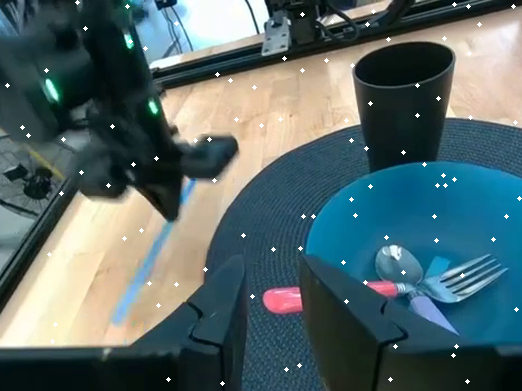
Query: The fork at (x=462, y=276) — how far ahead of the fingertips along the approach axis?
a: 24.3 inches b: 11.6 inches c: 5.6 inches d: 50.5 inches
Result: c
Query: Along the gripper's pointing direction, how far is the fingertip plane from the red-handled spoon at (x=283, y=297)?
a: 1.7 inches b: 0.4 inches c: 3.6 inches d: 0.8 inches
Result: c
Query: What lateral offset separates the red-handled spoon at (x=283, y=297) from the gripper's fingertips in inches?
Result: Right by 0.7 inches.
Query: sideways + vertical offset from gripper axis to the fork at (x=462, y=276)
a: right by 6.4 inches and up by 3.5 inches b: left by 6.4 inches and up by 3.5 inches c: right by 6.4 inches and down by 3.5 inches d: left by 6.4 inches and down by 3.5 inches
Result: c
